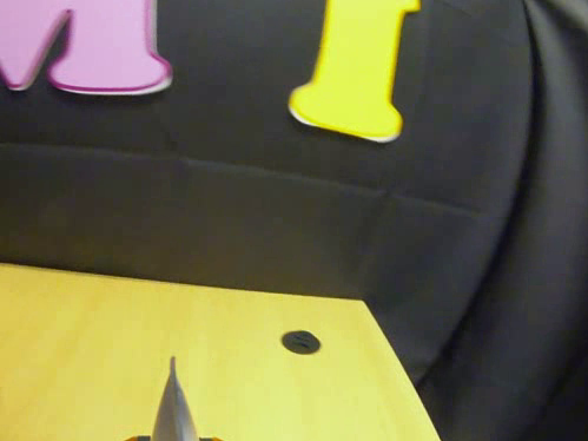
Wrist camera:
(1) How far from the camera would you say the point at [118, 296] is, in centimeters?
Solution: About 49.4 cm.
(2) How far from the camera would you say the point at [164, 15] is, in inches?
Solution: It's roughly 14.9 in from the lens.
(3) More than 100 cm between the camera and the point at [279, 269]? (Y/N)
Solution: N
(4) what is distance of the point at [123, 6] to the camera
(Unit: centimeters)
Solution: About 35.5 cm.
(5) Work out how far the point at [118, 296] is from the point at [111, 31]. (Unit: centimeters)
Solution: Roughly 42.1 cm.
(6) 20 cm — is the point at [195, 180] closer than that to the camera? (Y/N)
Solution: N
